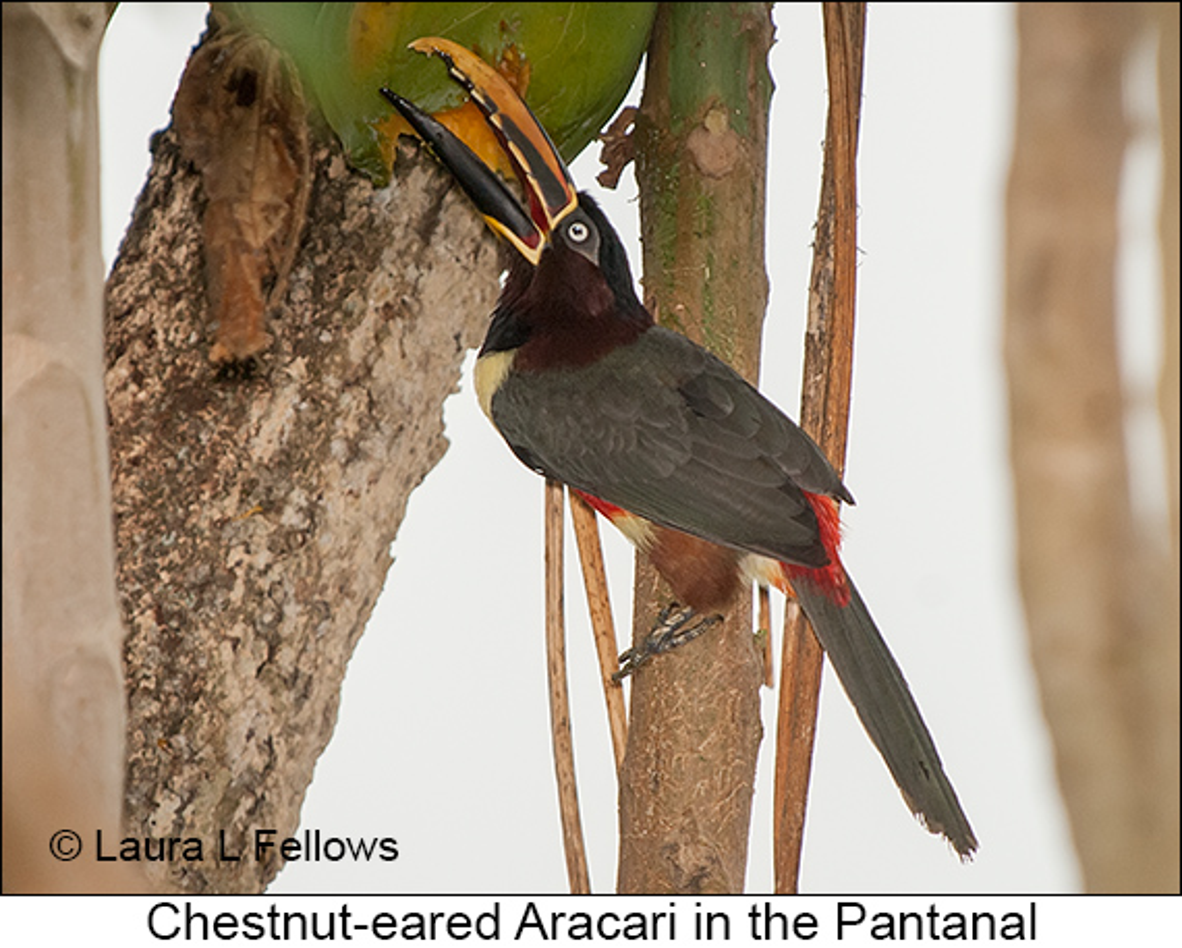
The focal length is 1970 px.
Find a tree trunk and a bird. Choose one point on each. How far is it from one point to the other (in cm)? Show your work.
Tree trunk: pixel (268, 486), depth ~ 81.8 cm
Bird: pixel (666, 430), depth ~ 81.5 cm
Gap in the image plane ~ 16.7 cm
Depth gap = 81.8 - 81.5 = 0.3 cm
Straight-line distance = sqrt(gap in the image plane**2 + depth gap**2) = sqrt(16.7**2 + 0.3**2) = 16.7 cm
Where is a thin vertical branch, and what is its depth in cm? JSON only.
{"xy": [558, 695], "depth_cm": 79.9}
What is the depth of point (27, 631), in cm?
65.6
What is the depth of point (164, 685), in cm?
79.7
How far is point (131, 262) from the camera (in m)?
0.844
